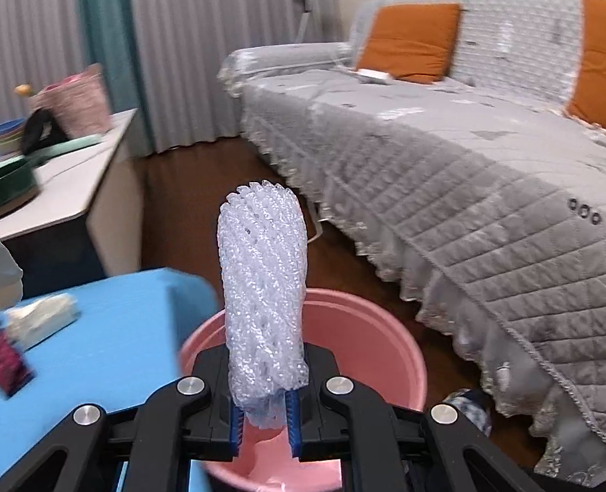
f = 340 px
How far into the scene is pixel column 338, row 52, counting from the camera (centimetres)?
Approximately 165.5 cm.
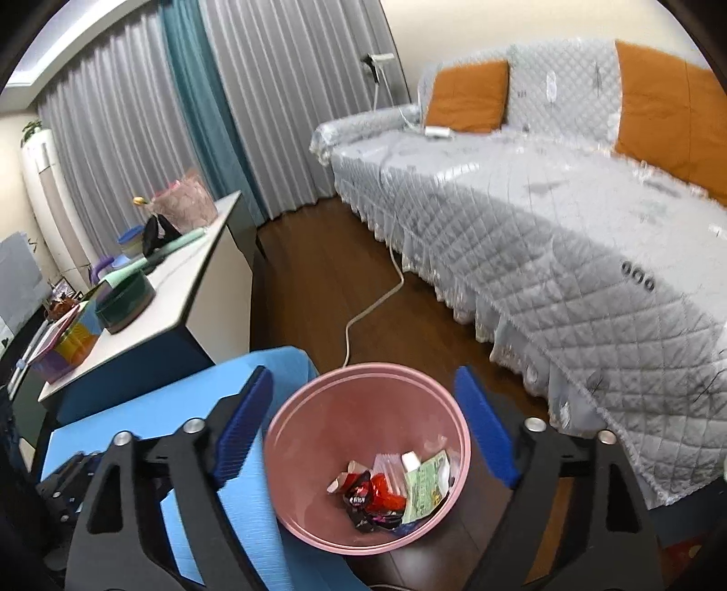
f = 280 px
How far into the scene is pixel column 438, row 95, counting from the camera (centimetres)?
Approximately 111.7 cm.
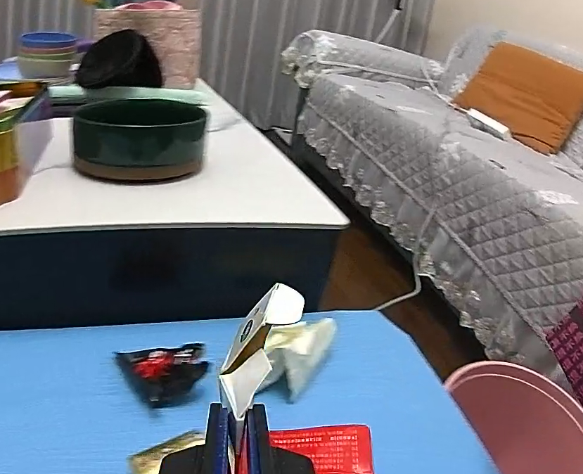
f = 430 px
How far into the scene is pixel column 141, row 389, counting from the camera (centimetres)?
Approximately 29.6 cm.
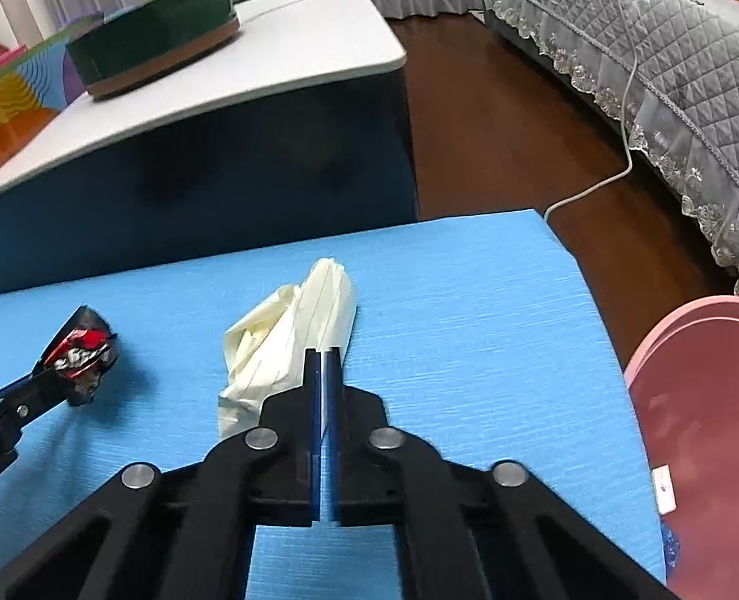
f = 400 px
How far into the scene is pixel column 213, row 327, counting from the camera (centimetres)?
Approximately 20.5 cm.
